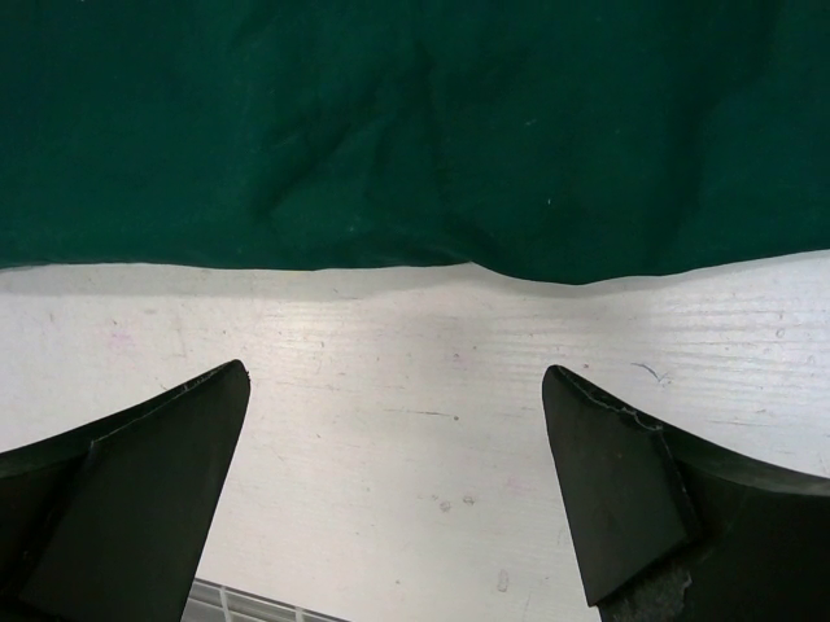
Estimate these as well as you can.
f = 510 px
What is the projected distance from the fingertips to the green cloth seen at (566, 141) along the approach direction?
The green cloth is 9.3 cm ahead.
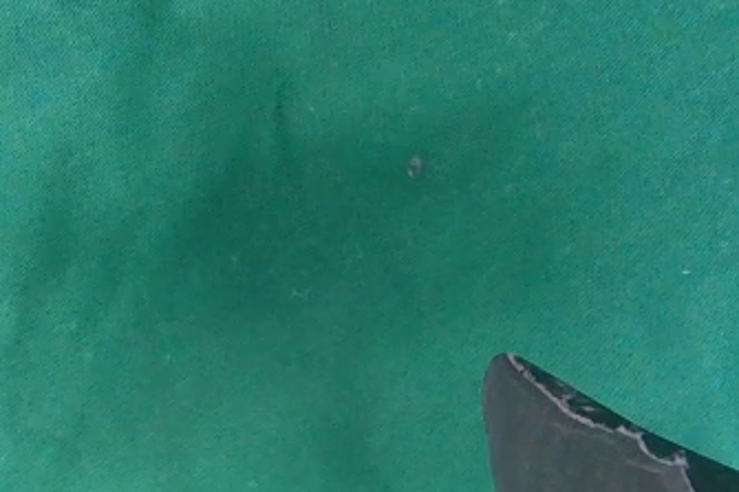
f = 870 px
What is the projected distance from the fingertips to the green cloth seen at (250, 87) along the approach direction?
The green cloth is 7.3 cm ahead.
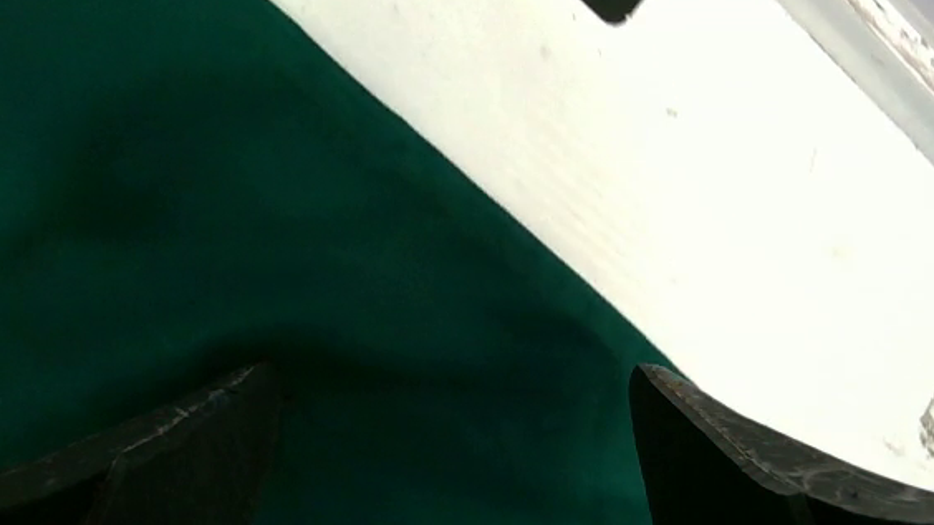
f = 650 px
What is the projected distance from the fingertips to the green cloth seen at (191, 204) along the approach direction?
The green cloth is 2.5 cm ahead.
